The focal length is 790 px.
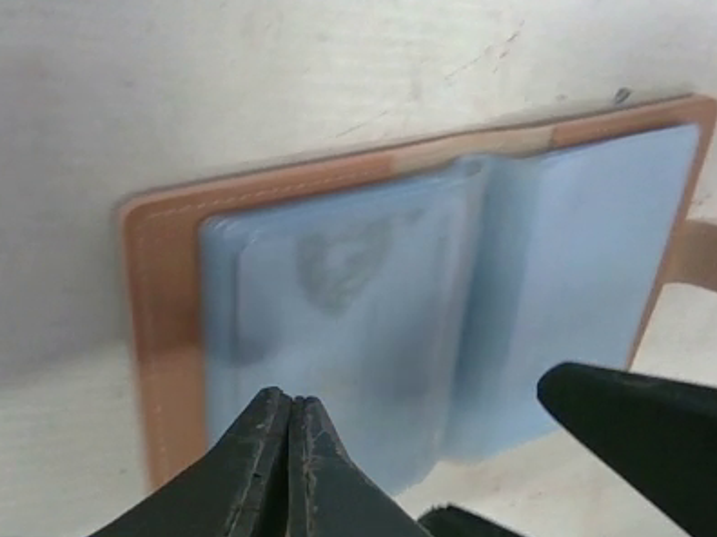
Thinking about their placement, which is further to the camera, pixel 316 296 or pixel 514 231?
pixel 514 231

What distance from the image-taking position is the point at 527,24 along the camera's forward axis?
0.173m

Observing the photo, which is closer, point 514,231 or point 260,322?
point 260,322

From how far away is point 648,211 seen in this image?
217 millimetres

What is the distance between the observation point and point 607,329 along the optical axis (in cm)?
23.2

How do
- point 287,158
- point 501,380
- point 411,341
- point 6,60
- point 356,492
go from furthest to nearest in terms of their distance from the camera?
point 501,380 → point 411,341 → point 287,158 → point 6,60 → point 356,492

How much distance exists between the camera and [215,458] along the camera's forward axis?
10.3cm

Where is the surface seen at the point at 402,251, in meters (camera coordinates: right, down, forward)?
(0.009, -0.004, 0.173)

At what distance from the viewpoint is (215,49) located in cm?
14.0

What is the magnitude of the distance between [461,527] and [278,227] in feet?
0.229

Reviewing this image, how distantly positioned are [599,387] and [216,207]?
0.096 meters

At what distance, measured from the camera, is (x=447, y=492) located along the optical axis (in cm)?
25.0

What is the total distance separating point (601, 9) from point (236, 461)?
13.6 cm

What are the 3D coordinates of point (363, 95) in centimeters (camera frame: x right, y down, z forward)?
(0.1, -3.5, 16.0)

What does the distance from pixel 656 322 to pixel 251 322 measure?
0.158 m

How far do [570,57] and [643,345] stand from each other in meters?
0.121

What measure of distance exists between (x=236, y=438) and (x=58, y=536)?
91 millimetres

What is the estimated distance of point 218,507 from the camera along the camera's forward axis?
0.283ft

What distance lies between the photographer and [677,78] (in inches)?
8.21

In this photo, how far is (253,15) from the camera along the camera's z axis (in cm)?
14.0

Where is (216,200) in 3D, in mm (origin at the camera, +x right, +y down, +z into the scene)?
(-28, -13, 153)

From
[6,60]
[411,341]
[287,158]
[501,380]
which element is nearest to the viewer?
[6,60]

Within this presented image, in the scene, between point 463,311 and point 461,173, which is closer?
point 461,173
